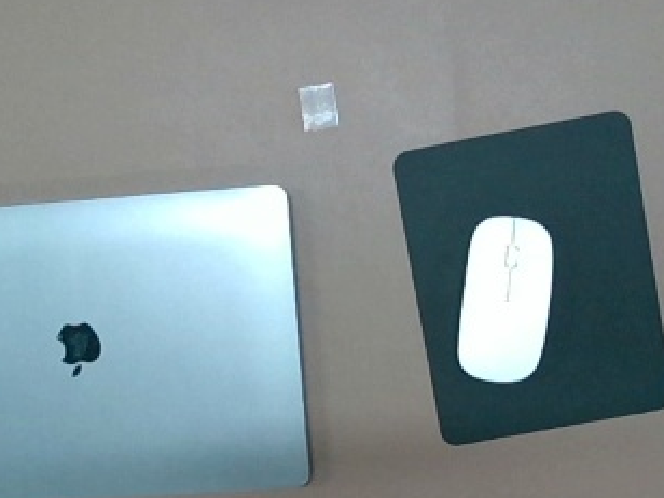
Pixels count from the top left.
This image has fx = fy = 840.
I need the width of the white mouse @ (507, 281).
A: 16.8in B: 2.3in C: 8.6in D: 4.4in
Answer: B: 2.3in
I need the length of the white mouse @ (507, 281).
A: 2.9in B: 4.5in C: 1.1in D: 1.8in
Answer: B: 4.5in
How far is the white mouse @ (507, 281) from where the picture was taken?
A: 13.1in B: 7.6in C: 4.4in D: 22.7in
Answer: D: 22.7in
